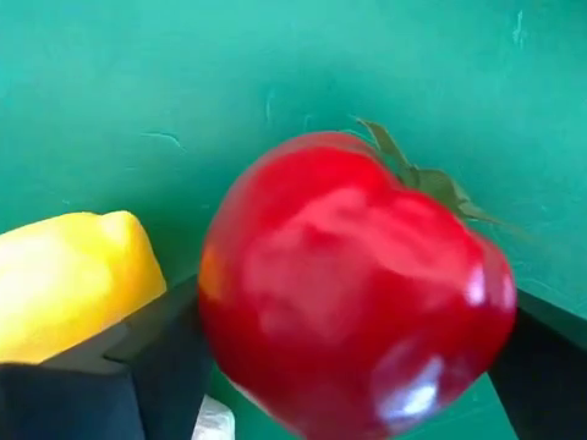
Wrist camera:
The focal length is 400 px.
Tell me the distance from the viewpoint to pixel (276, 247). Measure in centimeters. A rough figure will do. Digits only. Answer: 7
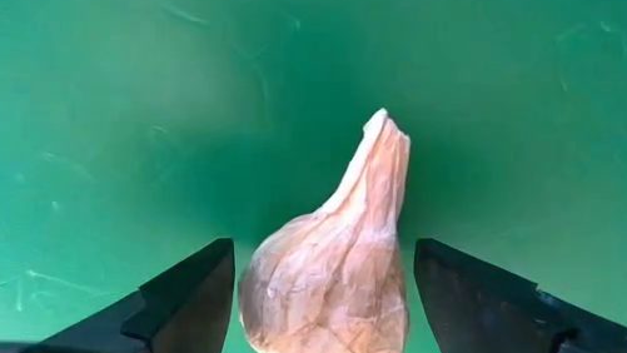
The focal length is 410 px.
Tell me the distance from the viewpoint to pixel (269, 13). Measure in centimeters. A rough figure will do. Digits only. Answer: 11
